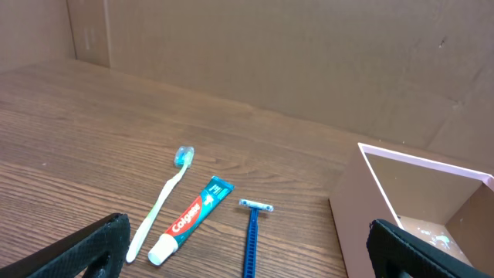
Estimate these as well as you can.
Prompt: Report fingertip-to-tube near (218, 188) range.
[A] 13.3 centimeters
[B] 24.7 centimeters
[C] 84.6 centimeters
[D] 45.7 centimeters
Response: [B]

